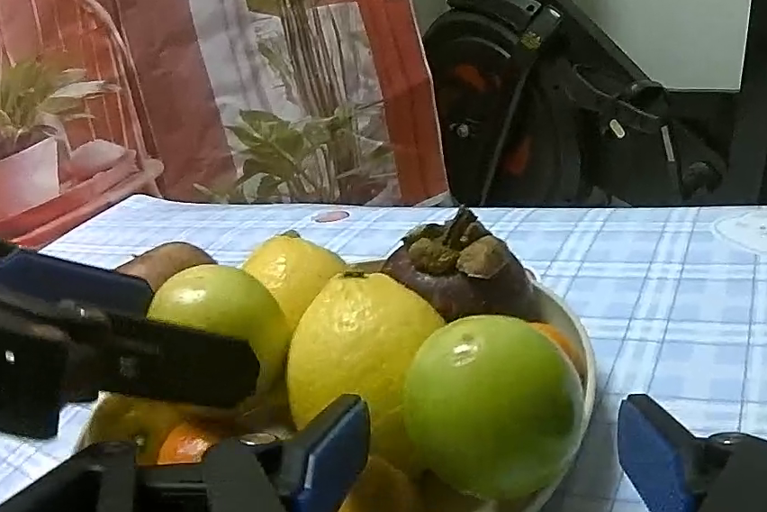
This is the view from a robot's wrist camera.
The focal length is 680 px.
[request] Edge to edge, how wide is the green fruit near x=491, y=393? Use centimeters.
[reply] Around 4.3 cm across.
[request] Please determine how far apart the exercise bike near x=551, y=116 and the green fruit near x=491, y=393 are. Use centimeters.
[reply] Estimated: 100.4 cm.
